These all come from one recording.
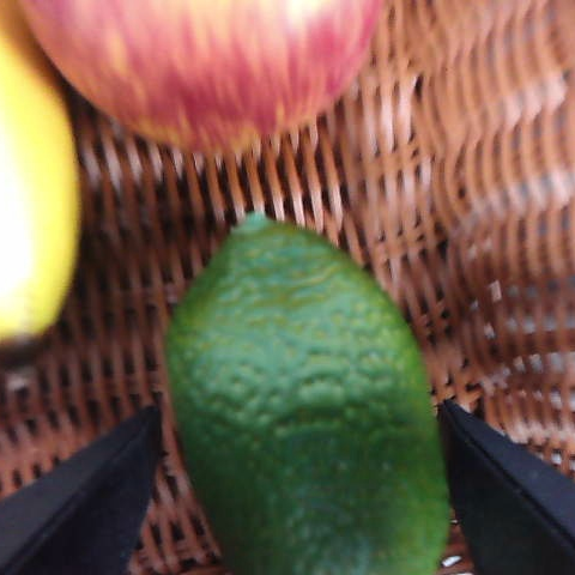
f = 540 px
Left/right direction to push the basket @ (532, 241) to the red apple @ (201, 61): left.
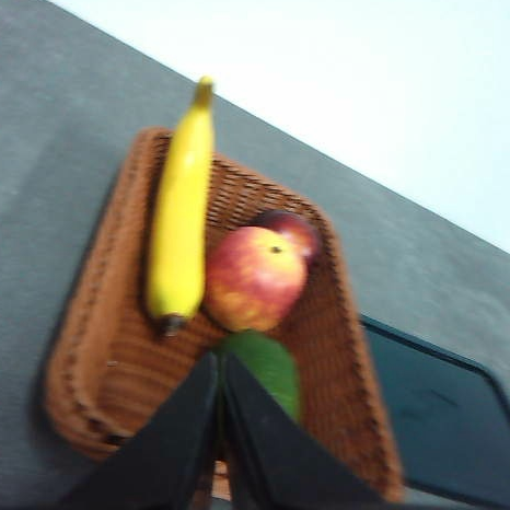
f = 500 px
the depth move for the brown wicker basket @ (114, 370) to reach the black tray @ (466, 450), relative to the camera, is farther
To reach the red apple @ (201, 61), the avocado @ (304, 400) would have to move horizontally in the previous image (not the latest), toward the left.
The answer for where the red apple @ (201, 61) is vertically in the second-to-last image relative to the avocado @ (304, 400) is up.
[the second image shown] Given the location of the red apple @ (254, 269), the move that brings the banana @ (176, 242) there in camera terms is 5 cm right, 2 cm down and 1 cm back.
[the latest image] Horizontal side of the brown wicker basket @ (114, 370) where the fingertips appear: right
